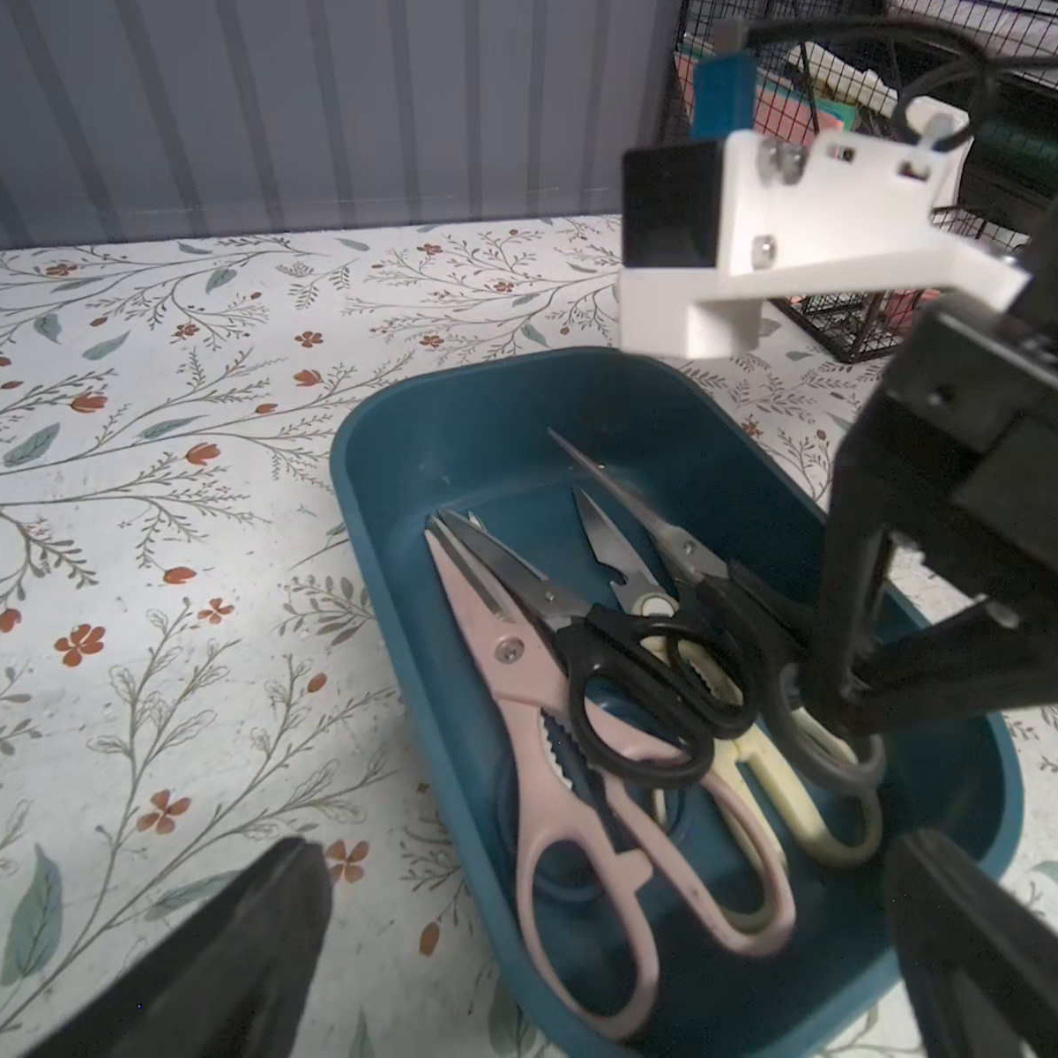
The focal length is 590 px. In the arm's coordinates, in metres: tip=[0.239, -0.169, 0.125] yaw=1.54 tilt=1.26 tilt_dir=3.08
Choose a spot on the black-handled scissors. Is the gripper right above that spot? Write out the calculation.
Black-handled scissors: pixel (598, 637)
Going straight down, the gripper lands at: (560, 1002)
Gap right in the image ≈ 0.008 m
Gap up in the image ≈ 0.101 m
Image right, in the arm's axes = (cos(yaw), sin(yaw)) = (cos(1.54), sin(1.54)) = (0.031, 1.000)
Image up, in the arm's axes = (-sin(yaw), cos(yaw)) = (-1.000, 0.031)
Move = gap right × image right + gap up × image up = 0.008 × (0.031, 1.000) + 0.101 × (-1.000, 0.031) = (-0.101, 0.011) m
Target = tip + move = (0.239, -0.169) + (-0.101, 0.011) = (0.138, -0.158) m
Length of the move = √((-0.101)² + 0.011²) = 0.102 m
Lined up (within 0.02 m)? 0.102 ≥ 0.02, so no
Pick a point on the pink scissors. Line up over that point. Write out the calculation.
Pink scissors: pixel (516, 663)
Going straight down, the gripper lands at: (560, 1002)
Gap right in the image ≈ -0.022 m
Gap up in the image ≈ 0.093 m
Image right, in the arm's axes = (cos(yaw), sin(yaw)) = (cos(1.54), sin(1.54)) = (0.031, 1.000)
Image up, in the arm's axes = (-sin(yaw), cos(yaw)) = (-1.000, 0.031)
Move = gap right × image right + gap up × image up = -0.022 × (0.031, 1.000) + 0.093 × (-1.000, 0.031) = (-0.094, -0.019) m
Target = tip + move = (0.239, -0.169) + (-0.094, -0.019) = (0.145, -0.188) m
Length of the move = √((-0.094)² + (-0.019)²) = 0.096 m
Lined up before moving (within 0.02 m)? 0.096 ≥ 0.02, so no
